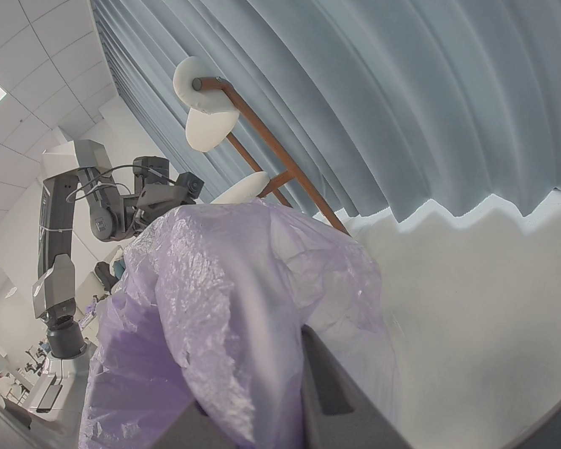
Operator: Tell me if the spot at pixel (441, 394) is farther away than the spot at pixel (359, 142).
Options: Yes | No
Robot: No
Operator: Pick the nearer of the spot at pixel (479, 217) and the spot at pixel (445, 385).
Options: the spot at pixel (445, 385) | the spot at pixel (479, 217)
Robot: the spot at pixel (445, 385)
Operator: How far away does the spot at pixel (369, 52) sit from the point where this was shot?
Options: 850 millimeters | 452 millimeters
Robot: 452 millimeters
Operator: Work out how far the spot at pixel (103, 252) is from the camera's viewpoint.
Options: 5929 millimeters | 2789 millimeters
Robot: 2789 millimeters
